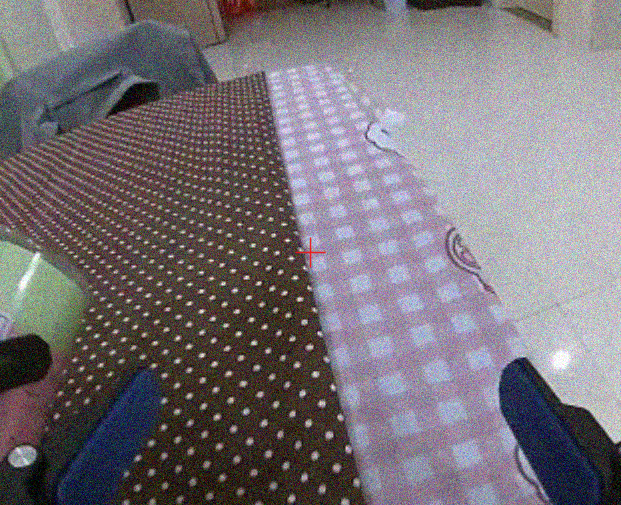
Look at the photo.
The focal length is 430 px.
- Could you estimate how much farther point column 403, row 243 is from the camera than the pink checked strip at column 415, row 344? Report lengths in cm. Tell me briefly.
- Looks like 5.5 centimetres.
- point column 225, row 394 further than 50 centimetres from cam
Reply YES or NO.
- NO.
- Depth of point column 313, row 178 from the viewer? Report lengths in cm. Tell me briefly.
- Estimated at 35.1 centimetres.
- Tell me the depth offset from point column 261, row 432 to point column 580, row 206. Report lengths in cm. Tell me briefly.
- Around 107.9 centimetres deeper.
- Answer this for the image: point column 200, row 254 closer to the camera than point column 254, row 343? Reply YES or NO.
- NO.
